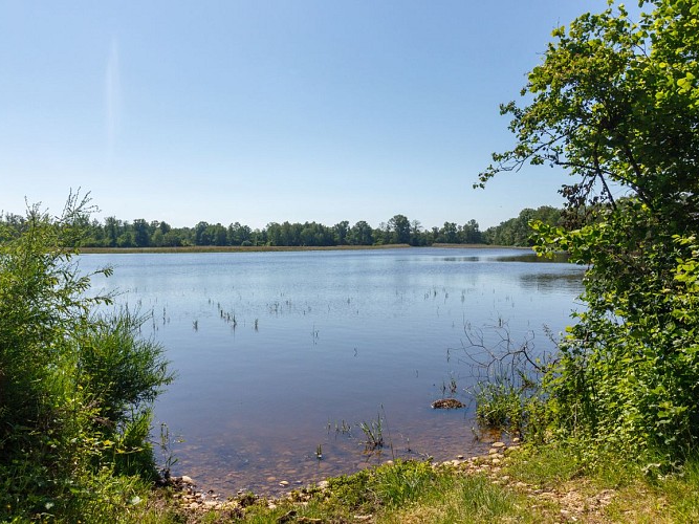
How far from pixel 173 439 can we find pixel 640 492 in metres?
10.8

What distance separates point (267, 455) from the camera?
11.6m

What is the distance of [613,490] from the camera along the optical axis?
6.19m

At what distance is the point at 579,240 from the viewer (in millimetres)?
7140

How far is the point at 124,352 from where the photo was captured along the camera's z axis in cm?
1187

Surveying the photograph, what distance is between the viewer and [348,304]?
35656 millimetres

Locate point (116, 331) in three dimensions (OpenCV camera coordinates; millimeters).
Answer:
(-5796, 1738, 11709)

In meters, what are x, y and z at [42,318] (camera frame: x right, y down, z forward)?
(-4.06, 0.74, 6.22)

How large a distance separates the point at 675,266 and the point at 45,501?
8697 mm

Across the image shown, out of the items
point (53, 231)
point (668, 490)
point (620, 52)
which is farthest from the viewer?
point (620, 52)

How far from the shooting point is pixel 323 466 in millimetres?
10728

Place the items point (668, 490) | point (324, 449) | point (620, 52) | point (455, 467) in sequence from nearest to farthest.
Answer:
point (668, 490) < point (620, 52) < point (455, 467) < point (324, 449)

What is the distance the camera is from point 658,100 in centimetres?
674

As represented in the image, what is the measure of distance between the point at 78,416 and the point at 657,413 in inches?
302

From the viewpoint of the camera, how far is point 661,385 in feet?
20.0

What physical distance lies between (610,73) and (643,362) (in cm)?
465

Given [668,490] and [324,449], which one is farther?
[324,449]

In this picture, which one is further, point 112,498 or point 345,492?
point 345,492

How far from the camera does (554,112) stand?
826cm

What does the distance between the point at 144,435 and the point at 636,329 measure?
9.61 m

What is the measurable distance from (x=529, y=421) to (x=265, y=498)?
23.0ft

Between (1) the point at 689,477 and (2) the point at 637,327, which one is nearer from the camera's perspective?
(1) the point at 689,477

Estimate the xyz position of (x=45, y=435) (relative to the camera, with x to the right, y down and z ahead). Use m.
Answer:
(-3.71, 2.12, 5.74)
